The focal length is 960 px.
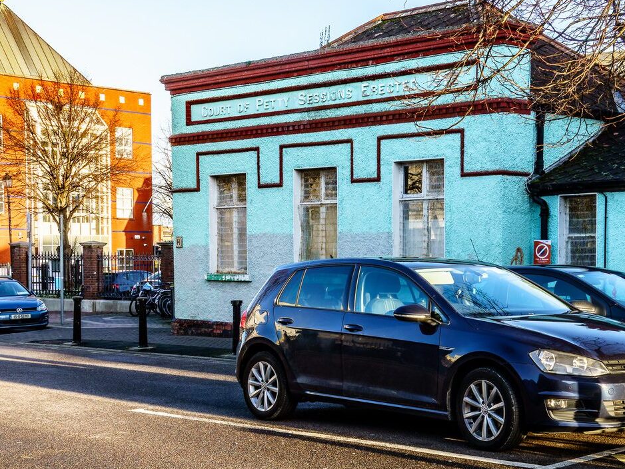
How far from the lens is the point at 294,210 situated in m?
20.5

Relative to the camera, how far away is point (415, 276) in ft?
29.4

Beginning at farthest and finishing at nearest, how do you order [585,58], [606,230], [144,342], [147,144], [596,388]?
1. [147,144]
2. [144,342]
3. [606,230]
4. [585,58]
5. [596,388]

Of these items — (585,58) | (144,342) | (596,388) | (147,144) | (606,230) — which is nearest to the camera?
(596,388)

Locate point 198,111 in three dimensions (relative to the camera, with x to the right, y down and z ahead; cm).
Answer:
(-264, -285, 2259)

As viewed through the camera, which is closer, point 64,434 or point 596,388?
point 596,388

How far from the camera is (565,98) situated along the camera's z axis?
408 inches

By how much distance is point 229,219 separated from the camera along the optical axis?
2208cm

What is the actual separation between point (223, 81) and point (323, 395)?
1368 centimetres

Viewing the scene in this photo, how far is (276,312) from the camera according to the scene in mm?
9993

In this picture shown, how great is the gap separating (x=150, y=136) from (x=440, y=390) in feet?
188

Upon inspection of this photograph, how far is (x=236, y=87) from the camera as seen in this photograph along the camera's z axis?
21.7 meters

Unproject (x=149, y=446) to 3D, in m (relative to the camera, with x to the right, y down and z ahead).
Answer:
(-1.46, 1.90, 8.60)

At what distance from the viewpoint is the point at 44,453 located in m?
8.37

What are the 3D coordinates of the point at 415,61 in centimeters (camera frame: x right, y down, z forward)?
(196, -328, 1832)

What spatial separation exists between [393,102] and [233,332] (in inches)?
210

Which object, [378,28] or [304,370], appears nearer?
[304,370]

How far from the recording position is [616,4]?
349 inches

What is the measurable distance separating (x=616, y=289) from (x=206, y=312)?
1261 cm

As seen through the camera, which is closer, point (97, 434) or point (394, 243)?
point (97, 434)

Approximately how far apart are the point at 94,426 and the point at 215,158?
12.9 metres

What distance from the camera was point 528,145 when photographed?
17.7 meters

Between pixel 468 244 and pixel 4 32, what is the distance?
160 feet
